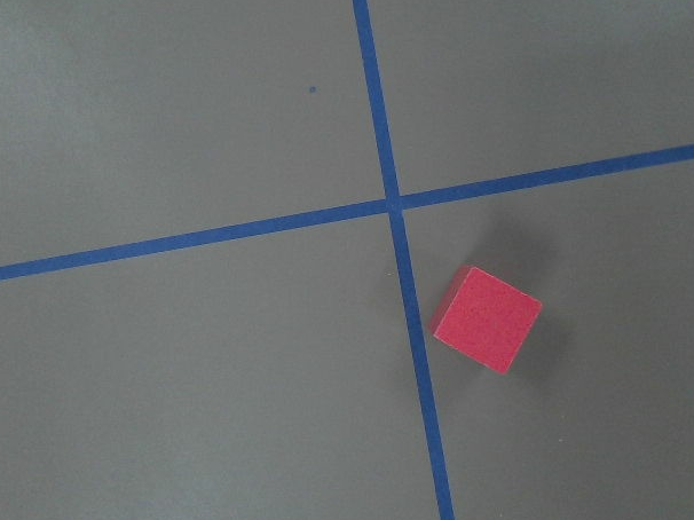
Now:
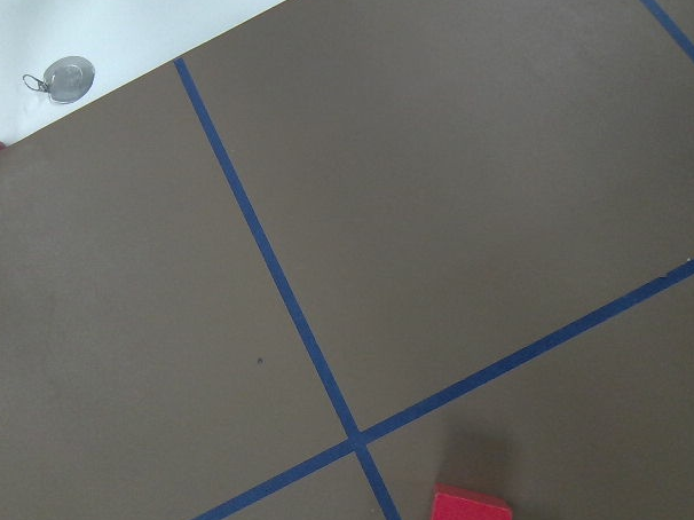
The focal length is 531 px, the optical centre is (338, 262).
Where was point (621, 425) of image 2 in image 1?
[670, 265]
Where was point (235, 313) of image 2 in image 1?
[297, 26]
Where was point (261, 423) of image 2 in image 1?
[297, 156]
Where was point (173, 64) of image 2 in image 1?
out of view
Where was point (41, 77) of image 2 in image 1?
out of view
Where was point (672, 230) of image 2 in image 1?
out of view
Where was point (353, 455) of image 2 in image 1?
[386, 216]
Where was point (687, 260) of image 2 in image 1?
out of view
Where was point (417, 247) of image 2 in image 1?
[530, 12]
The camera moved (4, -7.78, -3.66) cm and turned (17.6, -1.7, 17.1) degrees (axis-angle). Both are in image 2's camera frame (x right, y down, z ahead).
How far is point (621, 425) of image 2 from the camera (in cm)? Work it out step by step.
Match in image 1: (670, 265)
Lens distortion: small
Corrected for the turn = (670, 265) rotated by (-17.6, 1.7, -17.1) degrees = (710, 325)
Shift in y = 325 - 425 = -100 px
Pixels from centre = 325 - 262 = 63 px
Depth = (focal length × move down - pixels from centre × move ahead) / shift = (531 × (-7.78) - 63 × (-3.66)) / (-100) = (-4131.18 - (-230.58)) / (-100) = -3900.6 / (-100) = 39.0 cm
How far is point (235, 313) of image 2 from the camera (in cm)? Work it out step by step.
Match in image 1: (297, 26)
Lens distortion: small
Corrected for the turn = (297, 26) rotated by (-17.6, 1.7, -17.1) degrees = (276, 219)
Shift in y = 219 - 313 = -94 px
Pixels from centre = 219 - 262 = -43 px
Depth = (focal length × move down - pixels from centre × move ahead) / shift = (531 × (-7.78) - (-43) × (-3.66)) / (-94) = (-4131.18 - 157.38) / (-94) = -4288.56 / (-94) = 45.6 cm
